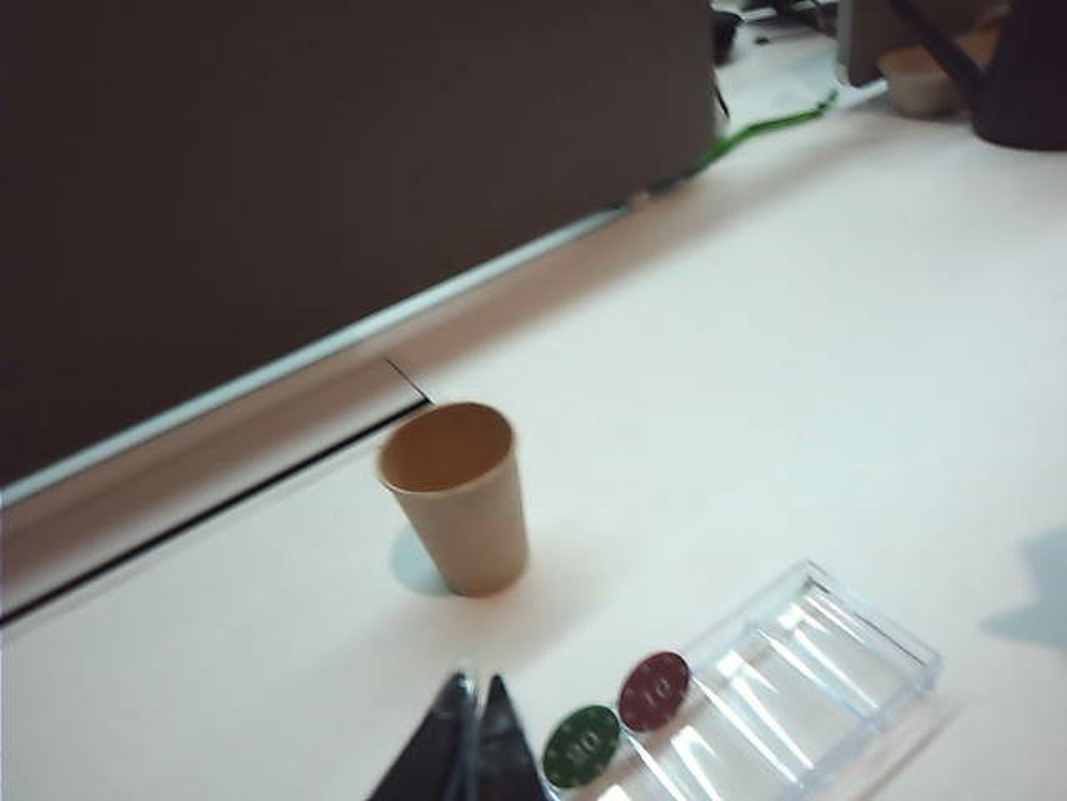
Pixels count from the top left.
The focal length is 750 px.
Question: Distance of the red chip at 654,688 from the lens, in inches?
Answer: 13.1 inches

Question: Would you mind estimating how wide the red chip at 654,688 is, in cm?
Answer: 3.7 centimetres

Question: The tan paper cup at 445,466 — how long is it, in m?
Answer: 0.103 metres

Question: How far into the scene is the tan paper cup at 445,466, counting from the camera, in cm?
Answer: 42.6 centimetres

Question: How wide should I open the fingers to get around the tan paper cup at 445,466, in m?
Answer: 0.063 metres

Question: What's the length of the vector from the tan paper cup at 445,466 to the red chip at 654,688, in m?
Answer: 0.166 metres

